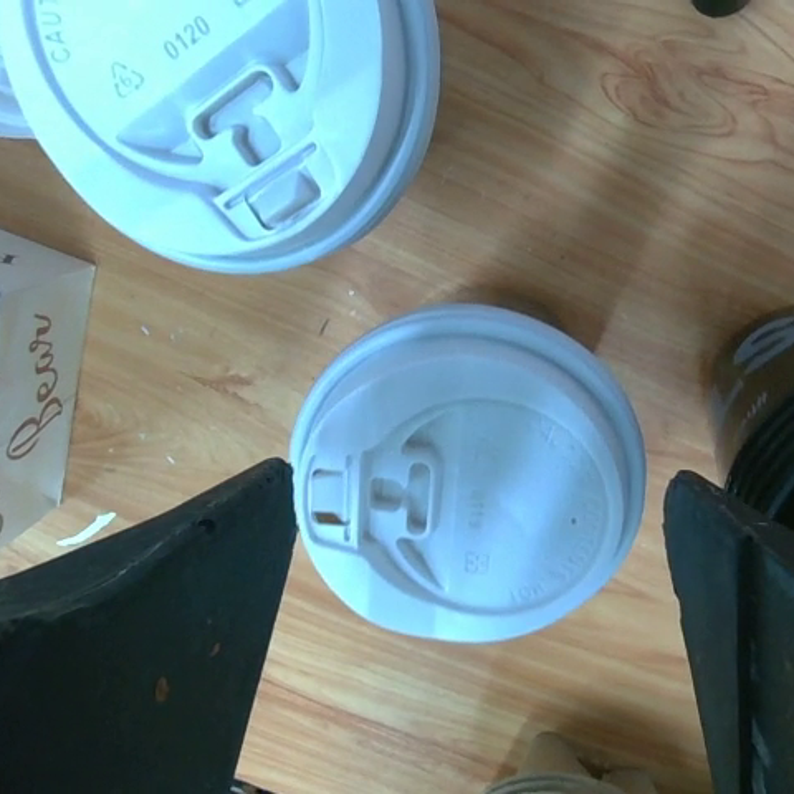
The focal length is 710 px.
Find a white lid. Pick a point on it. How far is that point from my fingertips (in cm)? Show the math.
Where the fingertips would meet: at (477, 479), depth ≈ 14.9 cm
White lid: at (467, 454), depth ≈ 16.5 cm
Ahead = object depth − fingertip depth = 16.5 − 14.9 = 1.6 cm
Right of the fingertips ≈ -0.3 cm
Down from the fingertips ≈ -0.4 cm
Total distance = √(ahead² + right² + down²) = √(1.6² + (-0.3)² + (-0.4)²) = 1.7 cm
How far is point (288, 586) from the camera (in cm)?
30.7
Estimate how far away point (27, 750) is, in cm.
6.8
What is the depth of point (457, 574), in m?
0.177
